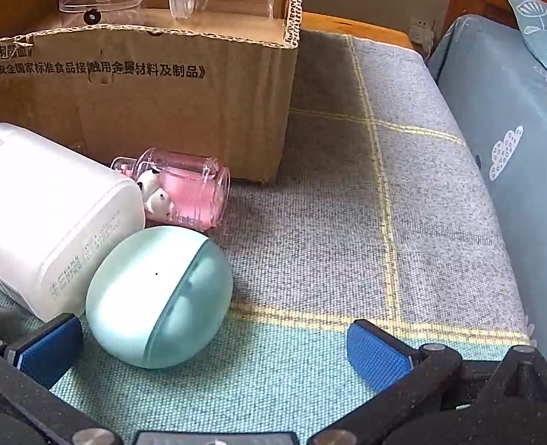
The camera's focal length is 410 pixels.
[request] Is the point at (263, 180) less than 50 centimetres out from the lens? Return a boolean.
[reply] True
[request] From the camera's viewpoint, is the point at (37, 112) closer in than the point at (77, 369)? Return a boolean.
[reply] False
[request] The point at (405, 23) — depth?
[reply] Approximately 124.3 centimetres.
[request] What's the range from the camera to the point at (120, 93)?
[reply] Approximately 16.8 centimetres.
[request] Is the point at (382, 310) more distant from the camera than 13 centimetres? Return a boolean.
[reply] True
